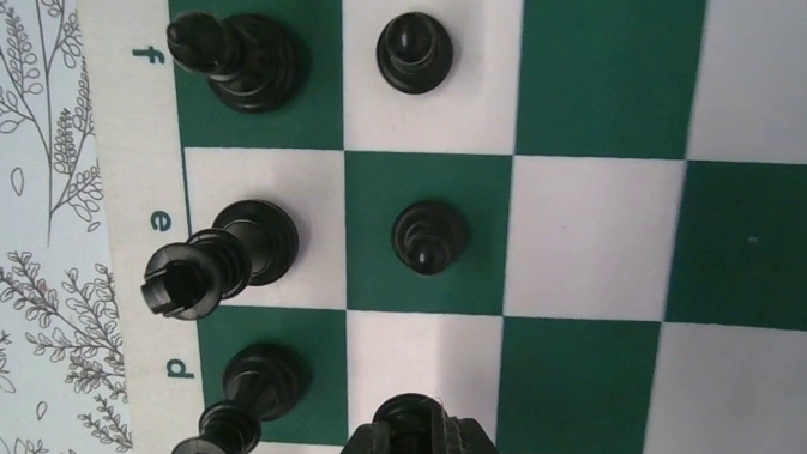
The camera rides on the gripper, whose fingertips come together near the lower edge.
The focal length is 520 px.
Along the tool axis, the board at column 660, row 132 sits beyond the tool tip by 4.0 centimetres.
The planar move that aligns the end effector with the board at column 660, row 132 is 5.0 centimetres to the right and 5.1 centimetres up.
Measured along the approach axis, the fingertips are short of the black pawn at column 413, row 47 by 2.4 centimetres.
